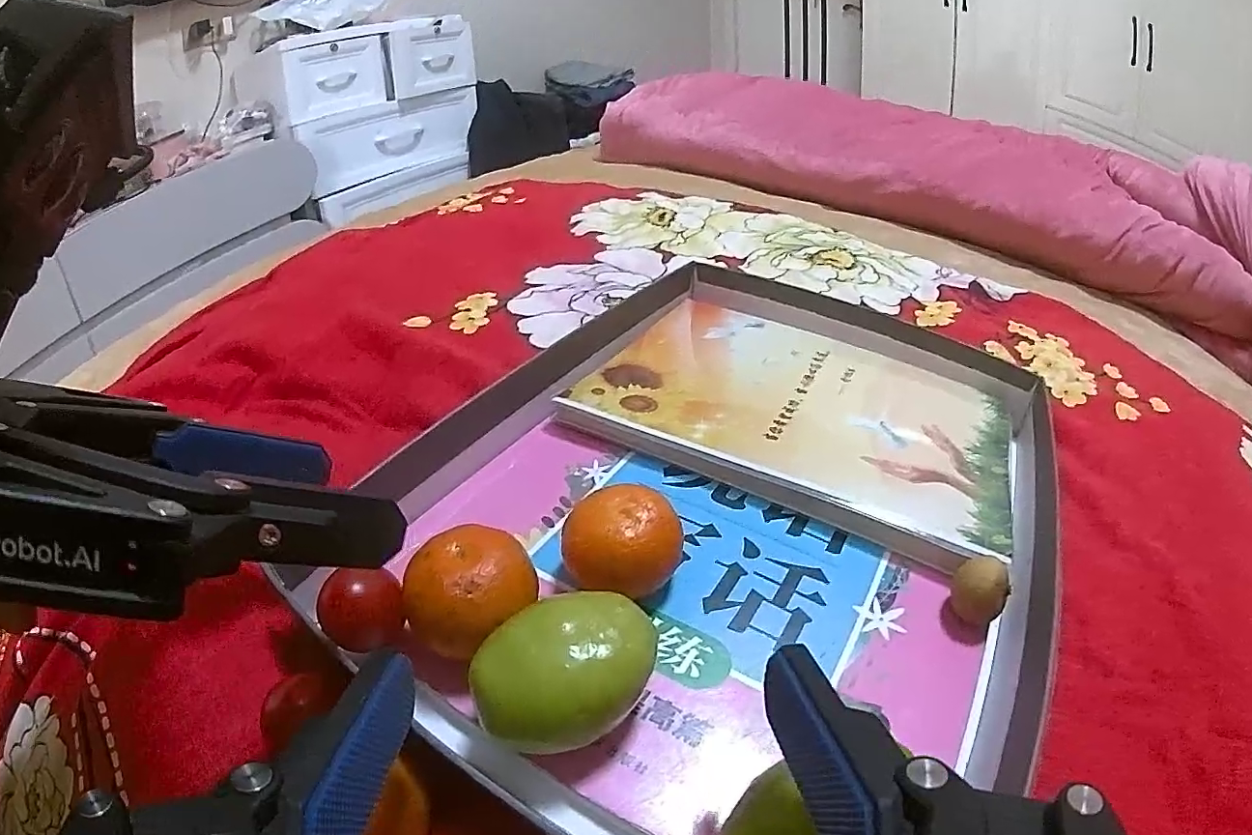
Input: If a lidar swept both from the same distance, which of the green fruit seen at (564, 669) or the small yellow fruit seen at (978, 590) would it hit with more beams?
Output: The green fruit.
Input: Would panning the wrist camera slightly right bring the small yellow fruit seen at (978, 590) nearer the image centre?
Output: Yes.
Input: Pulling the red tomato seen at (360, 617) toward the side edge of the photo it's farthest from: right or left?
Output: Right.
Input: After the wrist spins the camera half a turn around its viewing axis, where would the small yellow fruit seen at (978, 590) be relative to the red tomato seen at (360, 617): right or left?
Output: Left.
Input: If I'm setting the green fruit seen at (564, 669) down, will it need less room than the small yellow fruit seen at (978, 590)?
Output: No.
